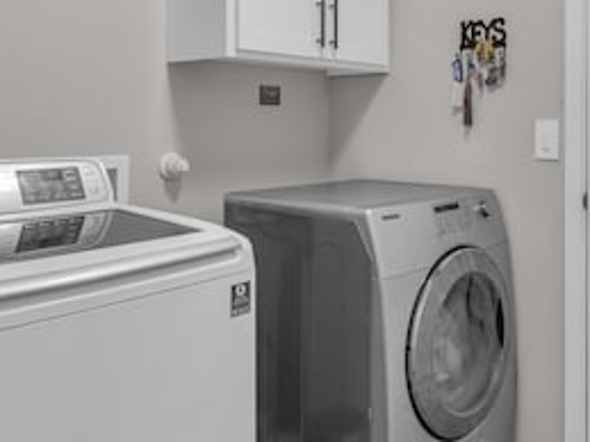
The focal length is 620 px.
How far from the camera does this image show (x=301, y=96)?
2.59 m

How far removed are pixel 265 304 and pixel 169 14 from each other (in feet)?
3.27

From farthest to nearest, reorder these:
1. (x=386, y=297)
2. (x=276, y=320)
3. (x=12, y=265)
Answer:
(x=276, y=320)
(x=386, y=297)
(x=12, y=265)

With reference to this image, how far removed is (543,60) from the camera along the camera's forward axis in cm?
195

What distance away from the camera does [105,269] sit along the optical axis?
1187 mm

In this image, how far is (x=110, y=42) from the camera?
2.05 meters

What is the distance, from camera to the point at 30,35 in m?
1.91

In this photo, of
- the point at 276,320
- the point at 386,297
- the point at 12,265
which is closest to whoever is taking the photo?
the point at 12,265

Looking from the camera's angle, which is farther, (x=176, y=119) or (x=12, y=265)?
(x=176, y=119)

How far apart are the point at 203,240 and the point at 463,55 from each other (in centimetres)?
130

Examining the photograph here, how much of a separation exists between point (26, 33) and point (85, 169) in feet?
1.45

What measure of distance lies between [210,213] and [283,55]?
24.7 inches

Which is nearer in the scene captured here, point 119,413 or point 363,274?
point 119,413

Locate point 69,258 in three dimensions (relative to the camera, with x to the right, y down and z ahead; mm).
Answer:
(-371, 53, 1212)

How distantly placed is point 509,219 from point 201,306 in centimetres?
124

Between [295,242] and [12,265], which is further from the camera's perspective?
[295,242]

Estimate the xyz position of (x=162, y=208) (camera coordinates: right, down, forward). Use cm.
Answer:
(-41, -6, 221)

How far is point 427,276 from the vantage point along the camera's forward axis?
180 centimetres

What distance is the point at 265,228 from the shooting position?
2.02 metres

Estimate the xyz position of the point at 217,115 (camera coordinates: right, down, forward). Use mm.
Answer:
(-260, -392, 2329)

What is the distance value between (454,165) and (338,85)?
26.5 inches

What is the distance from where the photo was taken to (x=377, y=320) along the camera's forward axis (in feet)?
5.59

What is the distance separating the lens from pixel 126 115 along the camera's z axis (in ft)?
6.93
